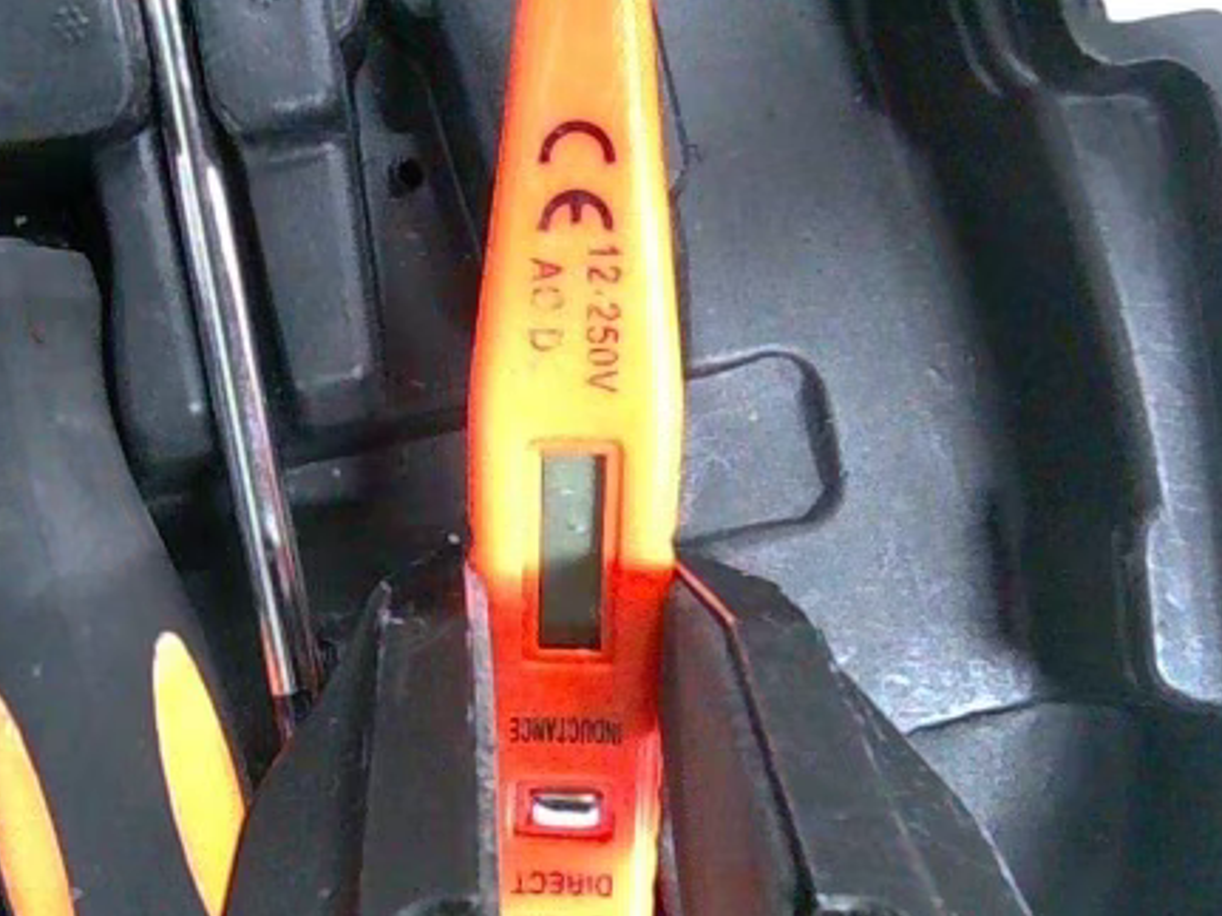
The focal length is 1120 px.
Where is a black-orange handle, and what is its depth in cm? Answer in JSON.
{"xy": [100, 752], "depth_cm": 9.1}
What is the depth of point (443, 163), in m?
0.11
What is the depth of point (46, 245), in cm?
10.1
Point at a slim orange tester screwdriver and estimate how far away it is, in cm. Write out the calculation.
Pixel: (579, 367)
Opposite edges: (472, 423), (681, 423)
Span in pixels = 681 - 472 = 209 px
True span: about 1.7 cm
Depth = focal length * true span / span in pixels = 1120 * 1.7 / 209 = 9.1 cm
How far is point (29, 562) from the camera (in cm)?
9.4
